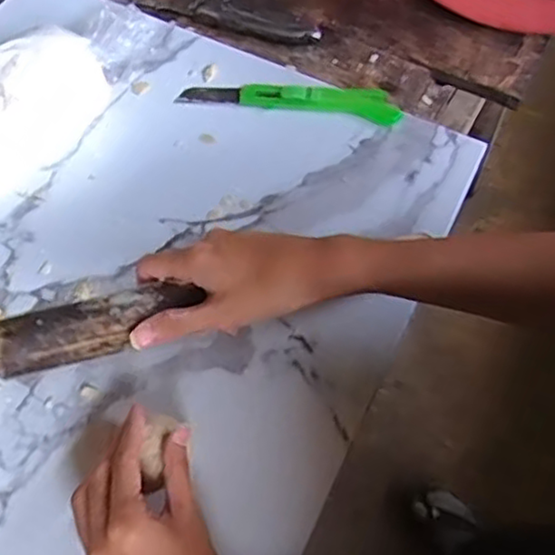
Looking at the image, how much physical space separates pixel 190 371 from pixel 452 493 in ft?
2.817

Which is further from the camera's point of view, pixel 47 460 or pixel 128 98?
pixel 128 98

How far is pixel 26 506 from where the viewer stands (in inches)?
18.32

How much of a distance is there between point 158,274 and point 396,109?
27.6 cm

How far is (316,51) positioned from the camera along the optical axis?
634mm

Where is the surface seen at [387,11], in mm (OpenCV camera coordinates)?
(111, -268, 658)

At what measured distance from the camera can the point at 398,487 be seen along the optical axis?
1.233m

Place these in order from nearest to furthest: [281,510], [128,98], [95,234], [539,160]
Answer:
[281,510], [95,234], [128,98], [539,160]

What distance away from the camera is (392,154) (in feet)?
1.876

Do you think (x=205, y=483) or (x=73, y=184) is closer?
(x=205, y=483)

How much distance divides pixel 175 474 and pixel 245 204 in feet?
0.710

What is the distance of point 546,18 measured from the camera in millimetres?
571

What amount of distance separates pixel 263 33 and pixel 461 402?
923 millimetres

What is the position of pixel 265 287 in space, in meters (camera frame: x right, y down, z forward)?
(-0.007, 0.005, 0.406)

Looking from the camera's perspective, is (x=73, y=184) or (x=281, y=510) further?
(x=73, y=184)

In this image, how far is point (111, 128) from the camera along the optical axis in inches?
23.39

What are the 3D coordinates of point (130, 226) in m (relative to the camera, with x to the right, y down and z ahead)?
(-0.118, -0.042, 0.553)

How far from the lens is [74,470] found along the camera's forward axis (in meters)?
0.473

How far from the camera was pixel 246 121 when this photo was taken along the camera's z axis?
59.0 cm

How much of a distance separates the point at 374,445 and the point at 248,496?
90.9 cm

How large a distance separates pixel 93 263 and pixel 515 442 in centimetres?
104.4

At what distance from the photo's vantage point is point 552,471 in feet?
4.347

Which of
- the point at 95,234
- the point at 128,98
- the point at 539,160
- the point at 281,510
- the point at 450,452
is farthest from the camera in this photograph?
the point at 539,160
